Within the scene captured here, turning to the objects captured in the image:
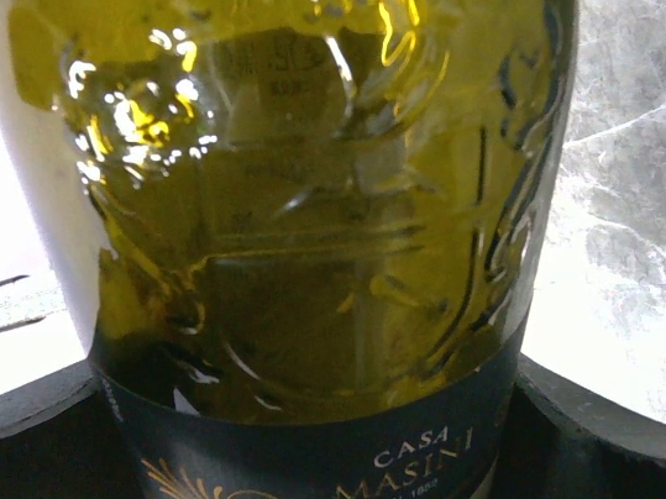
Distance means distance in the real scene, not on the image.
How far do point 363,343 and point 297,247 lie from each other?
1.5cm

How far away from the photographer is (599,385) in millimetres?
303

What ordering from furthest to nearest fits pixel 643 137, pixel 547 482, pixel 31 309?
1. pixel 31 309
2. pixel 643 137
3. pixel 547 482

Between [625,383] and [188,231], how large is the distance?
30.0 cm

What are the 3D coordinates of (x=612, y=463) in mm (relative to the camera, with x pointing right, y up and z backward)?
(35, -27, -64)

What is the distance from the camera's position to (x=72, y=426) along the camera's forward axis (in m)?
0.084

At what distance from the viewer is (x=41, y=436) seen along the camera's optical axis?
7.3 cm

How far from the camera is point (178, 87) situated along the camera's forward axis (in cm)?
6.2

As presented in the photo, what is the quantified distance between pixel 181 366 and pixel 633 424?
0.221 feet

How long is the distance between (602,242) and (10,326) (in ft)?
1.641

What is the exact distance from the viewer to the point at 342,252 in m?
0.063

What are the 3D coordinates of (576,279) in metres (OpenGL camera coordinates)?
(0.139, -0.017, -0.298)

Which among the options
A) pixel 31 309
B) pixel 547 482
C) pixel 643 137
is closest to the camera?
pixel 547 482

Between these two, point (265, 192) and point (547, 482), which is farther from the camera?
point (547, 482)

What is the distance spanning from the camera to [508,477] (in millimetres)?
103

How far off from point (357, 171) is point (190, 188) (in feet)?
0.064

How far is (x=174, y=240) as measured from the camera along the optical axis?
0.064m

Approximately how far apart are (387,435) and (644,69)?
25.4 cm

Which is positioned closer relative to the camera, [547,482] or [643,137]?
[547,482]

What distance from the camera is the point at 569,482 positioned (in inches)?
2.98

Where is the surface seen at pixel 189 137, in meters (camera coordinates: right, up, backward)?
(-0.016, 0.013, -0.062)

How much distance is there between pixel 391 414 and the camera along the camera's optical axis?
6.9 cm
